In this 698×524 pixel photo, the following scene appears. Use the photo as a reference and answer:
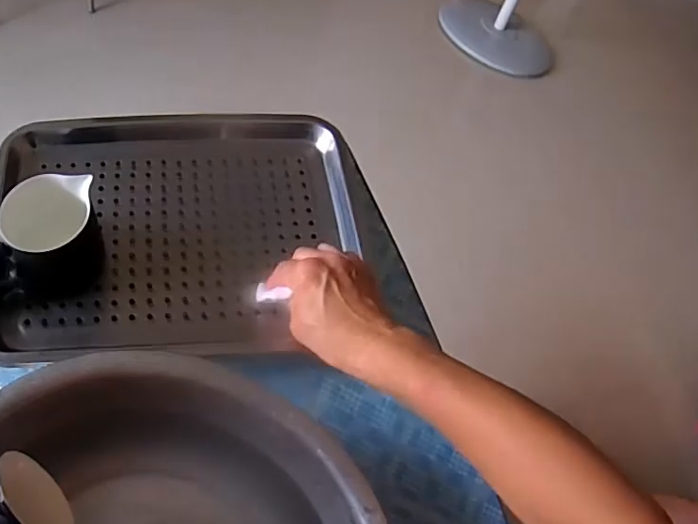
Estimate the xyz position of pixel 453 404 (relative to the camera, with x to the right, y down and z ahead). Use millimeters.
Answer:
(69, 91, 363)

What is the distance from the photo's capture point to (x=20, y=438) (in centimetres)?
34.5

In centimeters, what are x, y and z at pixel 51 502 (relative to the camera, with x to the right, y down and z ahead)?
(-16.8, 13.6, 27.7)

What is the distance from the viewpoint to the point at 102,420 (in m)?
0.375

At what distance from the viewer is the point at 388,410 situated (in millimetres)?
509

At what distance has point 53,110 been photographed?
1.268 meters

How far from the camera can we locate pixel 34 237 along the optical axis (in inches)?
15.97

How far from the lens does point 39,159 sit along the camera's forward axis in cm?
52.0

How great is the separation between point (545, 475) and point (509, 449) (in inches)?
1.19

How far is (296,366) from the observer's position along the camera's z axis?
506mm

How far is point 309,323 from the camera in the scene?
1.378 ft

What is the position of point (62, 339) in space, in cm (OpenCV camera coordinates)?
(-23.8, 6.1, 43.6)

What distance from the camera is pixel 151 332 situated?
46.2cm
